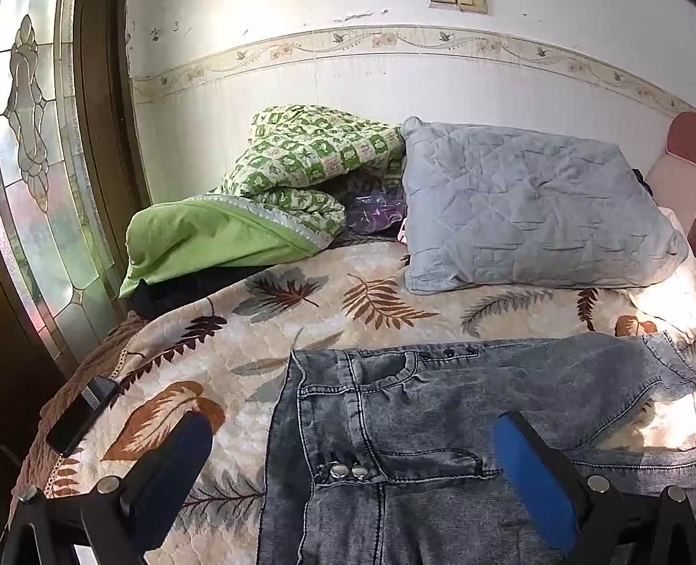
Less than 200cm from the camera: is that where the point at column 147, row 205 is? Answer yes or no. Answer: Yes
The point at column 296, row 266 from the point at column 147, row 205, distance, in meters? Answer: About 0.730m
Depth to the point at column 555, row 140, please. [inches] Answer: About 23.1in
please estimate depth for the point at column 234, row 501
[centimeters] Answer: About 24.3cm
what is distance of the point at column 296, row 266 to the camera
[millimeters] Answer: About 618mm
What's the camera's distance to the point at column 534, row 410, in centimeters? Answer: About 29.5cm
